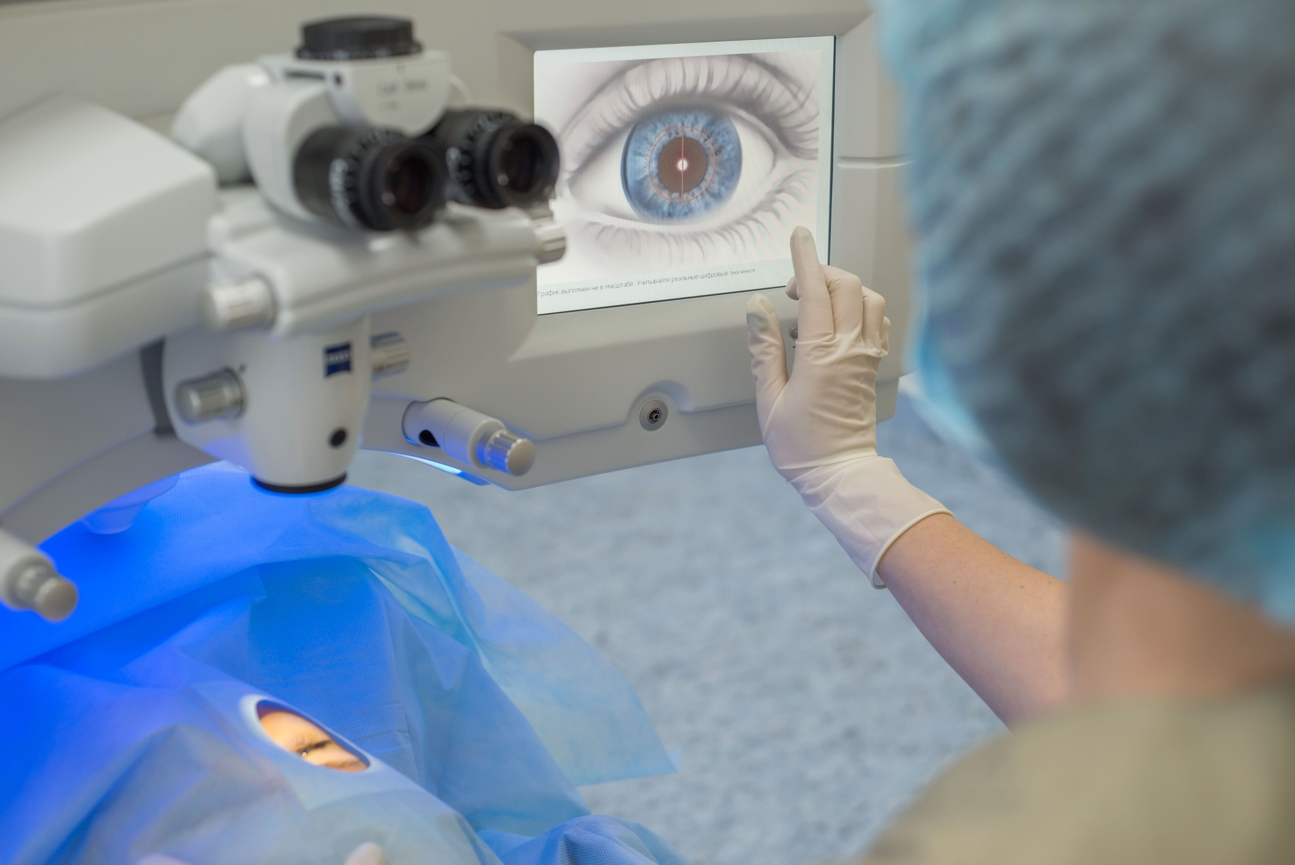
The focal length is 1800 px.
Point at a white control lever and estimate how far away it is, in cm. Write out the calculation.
Pixel: (468, 436)
Edges: (405, 413), (534, 461)
Size in pixels = sqrt((534 - 405)^2 + (461 - 413)^2) = 138 px
True size: about 8.2 cm
Depth = focal length * true size / size in pixels = 1800 * 8.2 / 138 = 107.0 cm
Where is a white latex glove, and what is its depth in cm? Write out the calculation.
Pixel: (831, 407)
Edges: (793, 233), (875, 586)
Size in pixels = sqrt((875 - 793)^2 + (586 - 233)^2) = 362 px
True size: about 25.8 cm
Depth = focal length * true size / size in pixels = 1800 * 25.8 / 362 = 128.3 cm
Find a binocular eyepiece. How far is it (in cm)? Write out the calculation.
Pixel: (425, 169)
Edges: (293, 184), (557, 156)
Size in pixels = sqrt((557 - 293)^2 + (184 - 156)^2) = 265 px
True size: about 12.8 cm
Depth = focal length * true size / size in pixels = 1800 * 12.8 / 265 = 86.9 cm
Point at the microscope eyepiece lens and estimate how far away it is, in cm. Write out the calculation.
Pixel: (371, 179)
Edges: (293, 169), (447, 188)
Size in pixels = sqrt((447 - 293)^2 + (188 - 169)^2) = 155 px
True size: about 7.4 cm
Depth = focal length * true size / size in pixels = 1800 * 7.4 / 155 = 85.9 cm
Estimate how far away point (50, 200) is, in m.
0.864
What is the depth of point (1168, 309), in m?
0.679
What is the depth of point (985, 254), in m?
0.714
